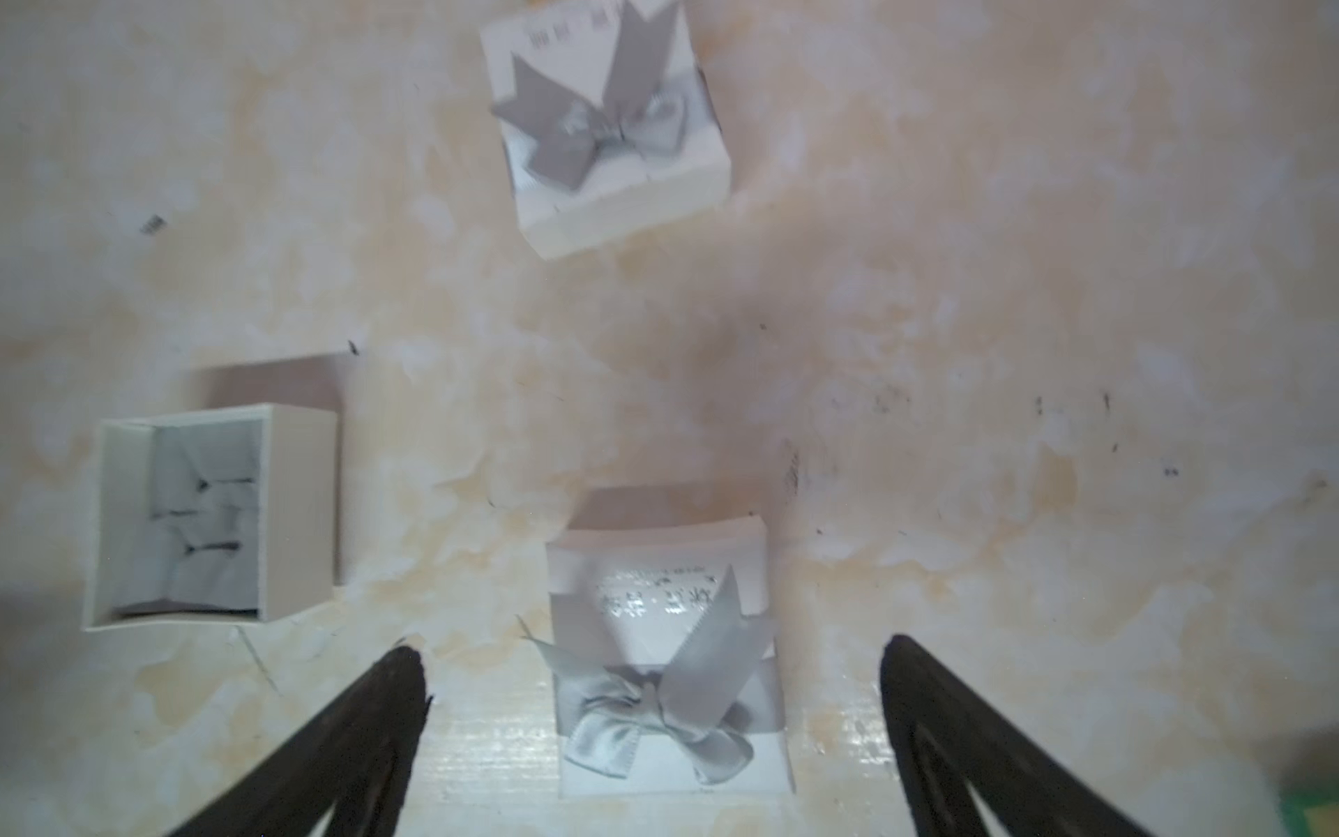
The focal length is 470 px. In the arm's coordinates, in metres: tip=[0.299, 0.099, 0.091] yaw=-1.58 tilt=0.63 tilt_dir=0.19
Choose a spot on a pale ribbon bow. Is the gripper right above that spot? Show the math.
Pale ribbon bow: pixel (713, 664)
Going straight down, the gripper lands at: (681, 597)
Gap right in the image ≈ 0.011 m
Gap up in the image ≈ -0.018 m
Image right, in the arm's axes = (cos(yaw), sin(yaw)) = (cos(-1.58), sin(-1.58)) = (-0.009, -1.000)
Image up, in the arm's axes = (-sin(yaw), cos(yaw)) = (1.000, -0.009)
Move = gap right × image right + gap up × image up = 0.011 × (-0.009, -1.000) + (-0.018) × (1.000, -0.009) = (-0.018, -0.011) m
Goal = tip + move = (0.299, 0.099) + (-0.018, -0.011) = (0.281, 0.088) m
Length of the move = √((-0.018)² + (-0.011)²) = 0.021 m
Lined up (within 0.02 m)? 0.021 ≥ 0.02, so no
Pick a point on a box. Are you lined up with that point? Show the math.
Box: pixel (216, 483)
Going straight down, the gripper lands at: (681, 597)
Gap right in the image ≈ -0.211 m
Gap up in the image ≈ 0.033 m
Image right, in the arm's axes = (cos(yaw), sin(yaw)) = (cos(-1.58), sin(-1.58)) = (-0.009, -1.000)
Image up, in the arm's axes = (-sin(yaw), cos(yaw)) = (1.000, -0.009)
Move = gap right × image right + gap up × image up = -0.211 × (-0.009, -1.000) + 0.033 × (1.000, -0.009) = (0.035, 0.211) m
Goal = tip + move = (0.299, 0.099) + (0.035, 0.211) = (0.334, 0.310) m
Length of the move = √(0.035² + 0.211²) = 0.214 m
Lined up (within 0.02 m)? 0.214 ≥ 0.02, so no
